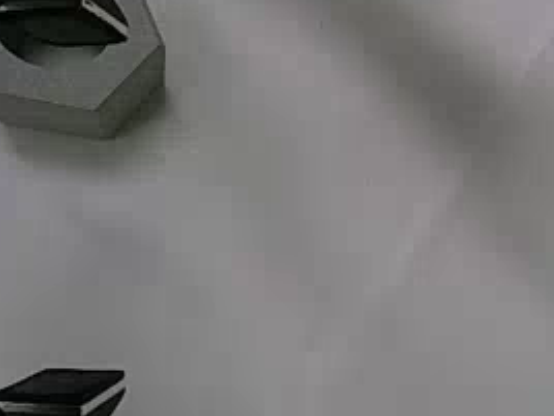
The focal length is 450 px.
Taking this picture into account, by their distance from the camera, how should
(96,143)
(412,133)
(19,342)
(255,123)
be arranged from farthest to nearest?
1. (412,133)
2. (255,123)
3. (96,143)
4. (19,342)

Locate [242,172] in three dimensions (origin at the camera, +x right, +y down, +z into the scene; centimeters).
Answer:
(-2.1, -2.3, 30.4)

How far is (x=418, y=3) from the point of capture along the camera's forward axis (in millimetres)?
356

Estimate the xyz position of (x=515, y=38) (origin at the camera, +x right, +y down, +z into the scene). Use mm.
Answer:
(215, -154, 375)

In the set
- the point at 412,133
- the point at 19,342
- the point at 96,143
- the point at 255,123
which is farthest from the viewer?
the point at 412,133

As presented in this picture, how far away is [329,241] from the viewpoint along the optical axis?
31.2 cm

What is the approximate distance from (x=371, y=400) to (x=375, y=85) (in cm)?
23.0

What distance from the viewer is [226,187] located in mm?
300

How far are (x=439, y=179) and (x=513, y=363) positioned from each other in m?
0.158

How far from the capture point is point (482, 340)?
0.327m

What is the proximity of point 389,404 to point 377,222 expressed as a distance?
129 mm

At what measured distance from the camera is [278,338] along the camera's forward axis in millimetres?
295

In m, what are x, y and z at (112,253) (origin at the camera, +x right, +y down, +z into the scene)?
(-0.095, 0.027, 0.279)

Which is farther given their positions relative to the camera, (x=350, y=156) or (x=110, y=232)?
(x=350, y=156)

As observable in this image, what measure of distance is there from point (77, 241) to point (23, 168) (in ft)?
0.165

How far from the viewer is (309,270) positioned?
0.305 metres

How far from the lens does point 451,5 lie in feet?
1.192

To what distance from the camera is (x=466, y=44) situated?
362 mm

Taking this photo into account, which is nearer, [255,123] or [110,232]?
[110,232]

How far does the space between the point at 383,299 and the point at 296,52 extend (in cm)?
18.9

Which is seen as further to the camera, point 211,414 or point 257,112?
point 257,112

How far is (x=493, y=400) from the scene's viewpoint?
1.057 feet

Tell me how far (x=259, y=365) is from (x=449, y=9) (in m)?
0.321
